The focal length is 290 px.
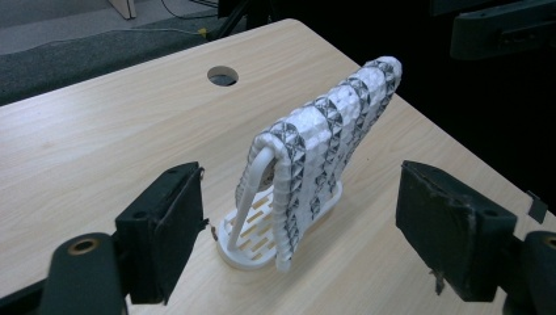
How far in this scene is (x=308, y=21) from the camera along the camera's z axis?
134.1 cm

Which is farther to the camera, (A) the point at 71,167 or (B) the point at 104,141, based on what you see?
(B) the point at 104,141

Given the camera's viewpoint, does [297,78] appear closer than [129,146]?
No

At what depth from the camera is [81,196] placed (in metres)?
0.299

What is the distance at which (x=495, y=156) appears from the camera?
88.9cm

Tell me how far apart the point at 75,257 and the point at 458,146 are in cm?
53.5

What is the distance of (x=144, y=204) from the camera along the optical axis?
0.069 metres

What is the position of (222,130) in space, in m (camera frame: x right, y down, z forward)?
(-0.076, -0.037, 0.390)

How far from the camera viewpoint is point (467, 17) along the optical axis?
0.464 feet

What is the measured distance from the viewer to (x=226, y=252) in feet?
0.899

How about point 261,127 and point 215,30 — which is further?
point 215,30

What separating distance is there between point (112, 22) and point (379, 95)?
1.644 m

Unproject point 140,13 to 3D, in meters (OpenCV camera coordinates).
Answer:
(-0.732, -0.768, 1.508)

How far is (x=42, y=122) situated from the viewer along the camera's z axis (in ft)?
1.115

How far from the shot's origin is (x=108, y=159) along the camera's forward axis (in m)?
0.330

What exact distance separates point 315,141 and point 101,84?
1.202ft

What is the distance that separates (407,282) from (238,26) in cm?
155.3

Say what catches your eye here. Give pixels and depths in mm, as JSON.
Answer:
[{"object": "cloth", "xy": [324, 150], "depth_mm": 170}, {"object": "small white rack", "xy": [253, 190], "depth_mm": 166}]
